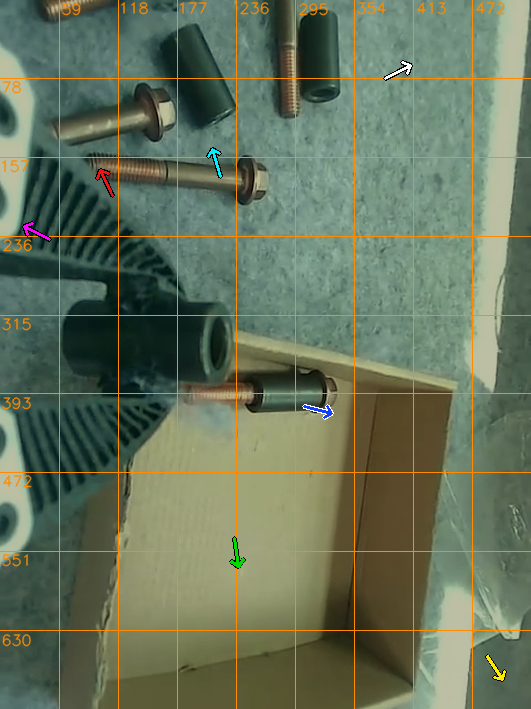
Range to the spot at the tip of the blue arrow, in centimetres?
approximately 26.3 cm
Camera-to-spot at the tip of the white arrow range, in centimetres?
approximately 28.3 cm
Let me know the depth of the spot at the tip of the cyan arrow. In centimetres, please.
approximately 21.8 cm
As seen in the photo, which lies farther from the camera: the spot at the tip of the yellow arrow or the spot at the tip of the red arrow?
the spot at the tip of the yellow arrow
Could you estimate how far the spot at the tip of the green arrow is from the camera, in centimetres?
approximately 23.6 cm
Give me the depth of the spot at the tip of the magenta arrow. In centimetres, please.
approximately 7.7 cm
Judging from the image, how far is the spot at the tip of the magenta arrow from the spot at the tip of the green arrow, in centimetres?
approximately 19.7 cm
